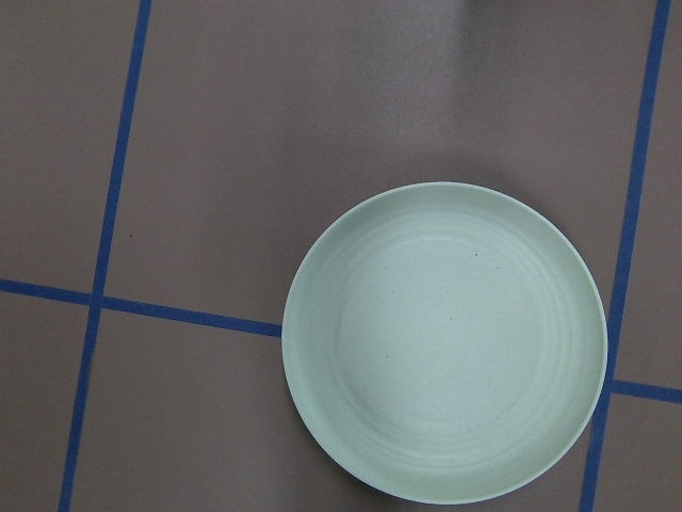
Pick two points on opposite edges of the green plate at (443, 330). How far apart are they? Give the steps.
Real size ≈ 23.3 cm
Opposite edges: (282, 342), (605, 342)
Size in pixels = 605 − 282 = 323 px
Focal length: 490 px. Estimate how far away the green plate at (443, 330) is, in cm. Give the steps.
Depth = focal length × real size / size in pixels = 490 × 23.3 / 323 = 35.3 cm
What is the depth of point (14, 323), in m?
0.413
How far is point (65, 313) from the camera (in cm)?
41.0
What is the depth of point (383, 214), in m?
0.371
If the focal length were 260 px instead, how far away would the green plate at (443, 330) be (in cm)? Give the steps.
Depth = focal length × real size / size in pixels = 260 × 23.3 / 323 = 18.8 cm
